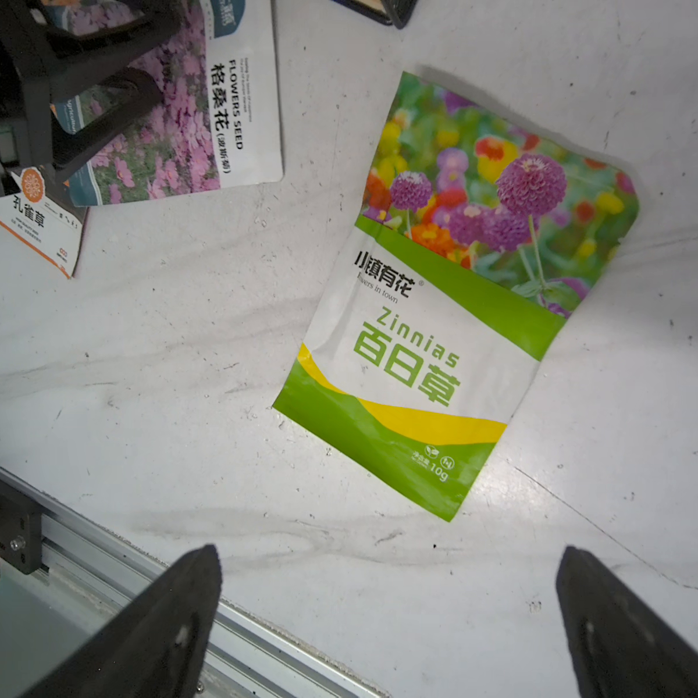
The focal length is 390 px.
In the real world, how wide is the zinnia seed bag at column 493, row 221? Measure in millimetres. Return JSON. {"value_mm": 113}
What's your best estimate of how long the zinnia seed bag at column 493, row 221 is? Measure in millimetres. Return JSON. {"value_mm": 176}
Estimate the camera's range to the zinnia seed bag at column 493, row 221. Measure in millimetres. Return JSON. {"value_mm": 178}
